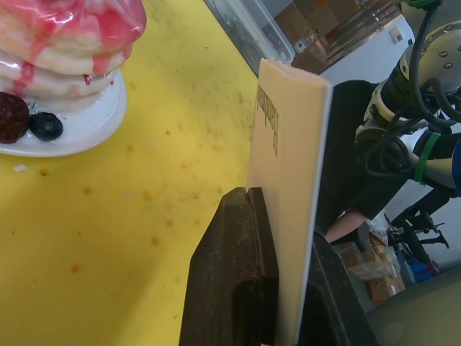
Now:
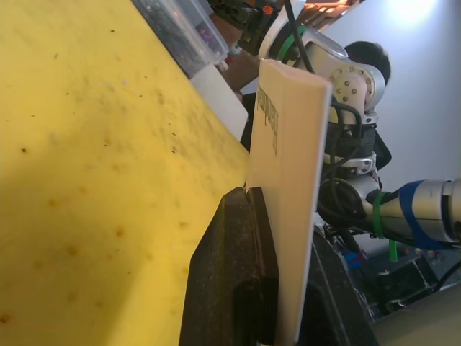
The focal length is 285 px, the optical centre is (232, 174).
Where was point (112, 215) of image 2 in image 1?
[215, 178]
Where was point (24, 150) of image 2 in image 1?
[167, 133]
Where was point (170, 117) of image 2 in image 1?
[247, 114]
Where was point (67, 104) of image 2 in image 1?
[185, 104]
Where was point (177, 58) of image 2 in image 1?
[251, 64]
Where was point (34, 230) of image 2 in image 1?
[178, 179]
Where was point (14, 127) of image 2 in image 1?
[163, 119]
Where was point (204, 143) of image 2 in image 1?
hidden
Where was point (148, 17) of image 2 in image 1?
[228, 32]
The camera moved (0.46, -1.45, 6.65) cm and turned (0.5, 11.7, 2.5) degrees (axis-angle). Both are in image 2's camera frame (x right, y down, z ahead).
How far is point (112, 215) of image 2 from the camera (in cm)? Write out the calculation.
Match in image 1: (215, 178)
Lens distortion: small
With the camera's turn undone = (215, 178) rotated by (-0.5, -11.7, -2.5) degrees = (155, 183)
Shift in x = 155 − 112 = 43 px
Pixels from centre = 155 − 232 = -77 px
Depth = (focal length × move right − pixels from centre × move ahead) ÷ shift = (285 × 0.46 − (-77) × 6.65) ÷ 43 = (131.1 − (-512.05)) ÷ 43 = 643.15 ÷ 43 = 15.0 cm
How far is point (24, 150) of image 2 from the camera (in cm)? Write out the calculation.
Match in image 1: (167, 133)
Lens distortion: too large to triangulate
Depth ≈ 12.3 cm
